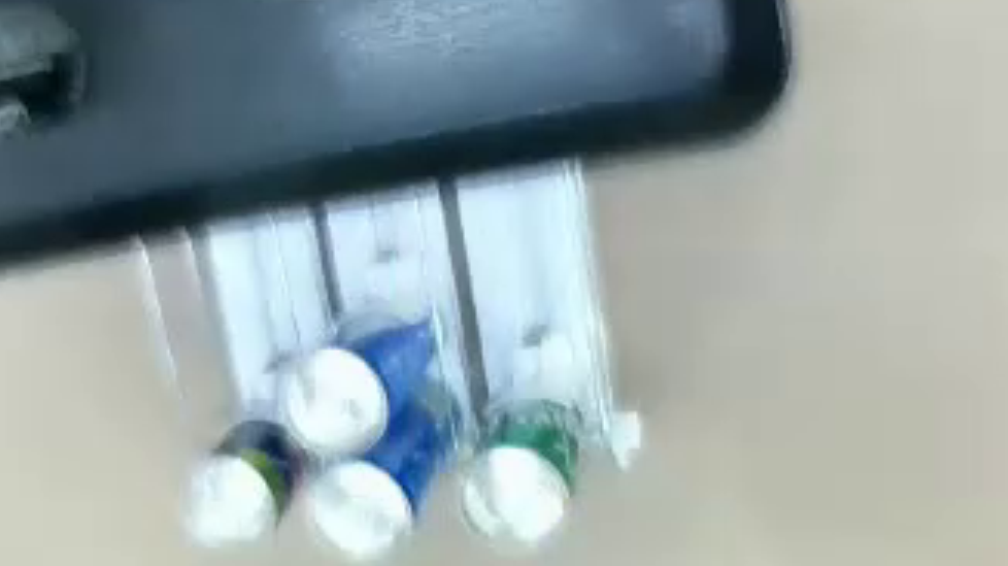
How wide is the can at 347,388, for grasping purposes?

4.0 centimetres

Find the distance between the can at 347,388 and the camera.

49.4 centimetres

